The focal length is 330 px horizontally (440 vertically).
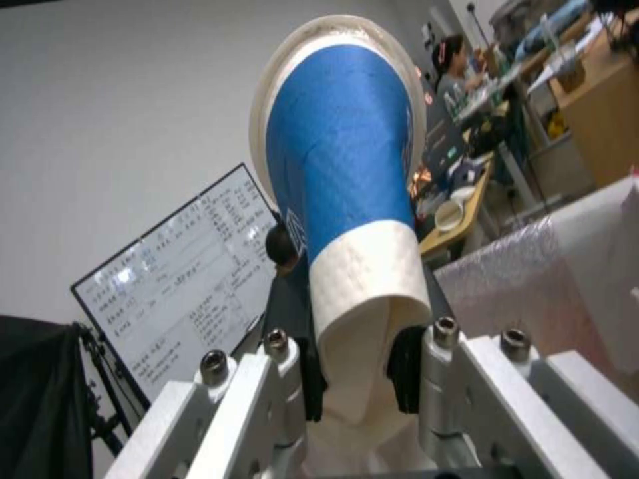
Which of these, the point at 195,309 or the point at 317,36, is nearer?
the point at 317,36

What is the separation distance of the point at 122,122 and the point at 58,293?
105.8 cm

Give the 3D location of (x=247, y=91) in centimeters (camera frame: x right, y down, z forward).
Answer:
(-70.6, -114.9, 325.7)

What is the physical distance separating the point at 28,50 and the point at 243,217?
1723 millimetres

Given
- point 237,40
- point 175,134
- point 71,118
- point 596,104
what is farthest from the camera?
point 237,40

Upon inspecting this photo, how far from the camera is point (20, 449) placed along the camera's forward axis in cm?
75.4

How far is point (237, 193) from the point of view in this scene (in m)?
2.848

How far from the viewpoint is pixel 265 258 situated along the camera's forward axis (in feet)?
9.283

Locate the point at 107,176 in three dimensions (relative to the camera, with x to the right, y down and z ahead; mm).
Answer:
(-1524, -361, 2324)

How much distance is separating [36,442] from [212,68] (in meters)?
2.841

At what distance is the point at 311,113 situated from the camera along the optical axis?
11.4cm

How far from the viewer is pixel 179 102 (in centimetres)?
280.9

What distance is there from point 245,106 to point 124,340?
6.388ft

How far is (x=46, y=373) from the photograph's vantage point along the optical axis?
0.880m

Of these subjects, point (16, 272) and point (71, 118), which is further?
point (71, 118)

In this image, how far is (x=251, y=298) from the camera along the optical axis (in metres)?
2.648

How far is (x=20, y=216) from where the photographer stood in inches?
77.91

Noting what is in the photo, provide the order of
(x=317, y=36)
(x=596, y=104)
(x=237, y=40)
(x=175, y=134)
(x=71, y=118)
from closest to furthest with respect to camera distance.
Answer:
(x=317, y=36) < (x=596, y=104) < (x=71, y=118) < (x=175, y=134) < (x=237, y=40)

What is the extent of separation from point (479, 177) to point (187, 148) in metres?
2.299

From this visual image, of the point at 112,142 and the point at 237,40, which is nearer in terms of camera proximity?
the point at 112,142

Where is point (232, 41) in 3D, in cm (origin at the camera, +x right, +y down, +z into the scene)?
(-88.4, -156.9, 333.5)

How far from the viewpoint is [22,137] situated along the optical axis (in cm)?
209.4

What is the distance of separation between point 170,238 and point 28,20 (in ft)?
5.032
